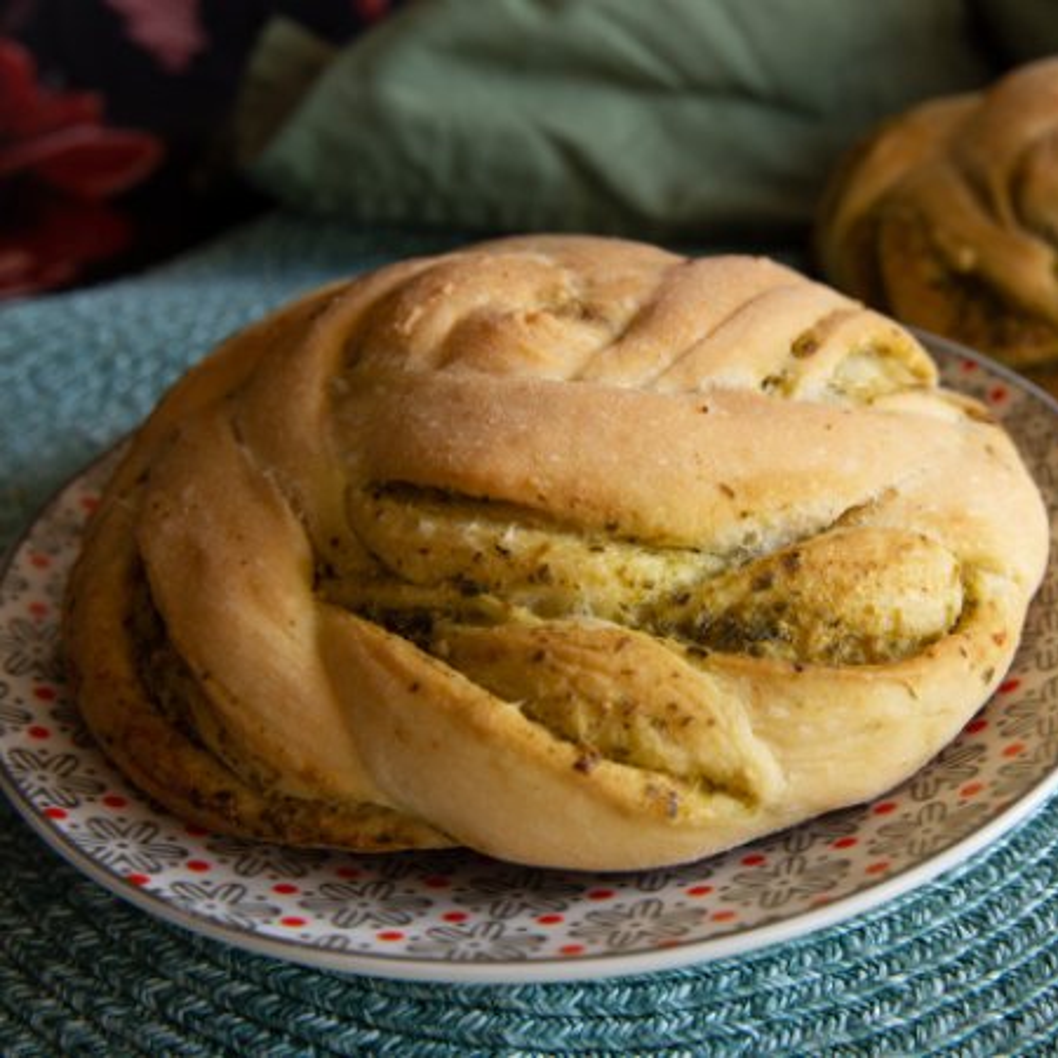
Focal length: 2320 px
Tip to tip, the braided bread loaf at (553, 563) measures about 16 cm.
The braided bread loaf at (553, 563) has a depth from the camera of 39 cm.
